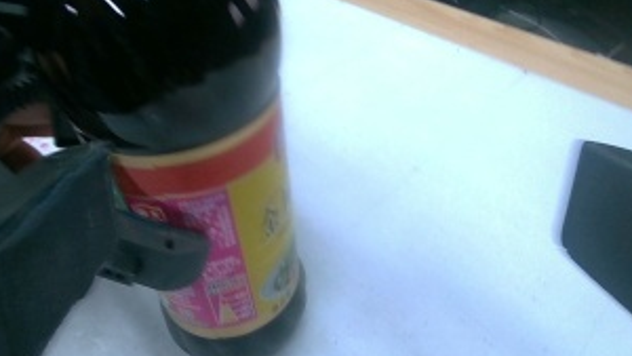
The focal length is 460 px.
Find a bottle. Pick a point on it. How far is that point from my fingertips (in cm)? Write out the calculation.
Where the fingertips would meet: at (336, 169), depth: about 11.2 cm
Bottle: at (161, 47), depth: about 10.0 cm
Ahead = object depth - fingertip depth = 10.0 - 11.2 = -1.2 cm
Right of the fingertips: about -3.9 cm
Down from the fingertips: about -2.7 cm
Distance = sqrt(ahead^2 + right^2 + down^2) = sqrt((-1.2)^2 + (-3.9)^2 + (-2.7)^2) = 4.9 cm
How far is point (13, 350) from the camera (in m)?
0.058
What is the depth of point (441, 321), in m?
0.215
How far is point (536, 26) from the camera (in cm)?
180.4
